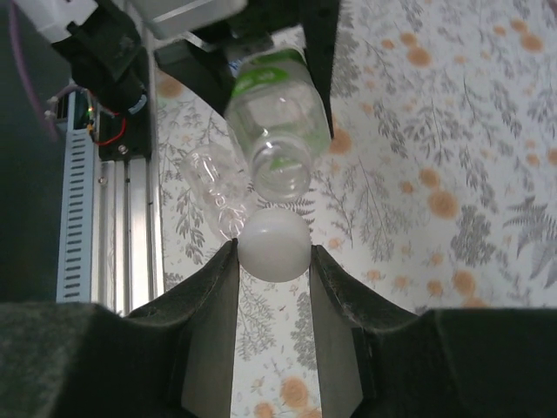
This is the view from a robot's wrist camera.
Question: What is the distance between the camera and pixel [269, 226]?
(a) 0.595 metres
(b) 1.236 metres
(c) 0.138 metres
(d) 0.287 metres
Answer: c

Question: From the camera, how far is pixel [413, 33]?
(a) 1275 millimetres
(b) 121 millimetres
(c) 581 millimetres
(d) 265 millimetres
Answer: c

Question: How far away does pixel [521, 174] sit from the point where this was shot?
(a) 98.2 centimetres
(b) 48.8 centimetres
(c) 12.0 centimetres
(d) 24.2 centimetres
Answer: b

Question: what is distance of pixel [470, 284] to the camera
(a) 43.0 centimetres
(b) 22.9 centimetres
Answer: a

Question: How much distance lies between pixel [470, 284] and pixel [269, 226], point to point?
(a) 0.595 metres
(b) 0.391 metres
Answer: b

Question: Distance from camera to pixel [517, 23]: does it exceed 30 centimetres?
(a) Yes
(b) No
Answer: a

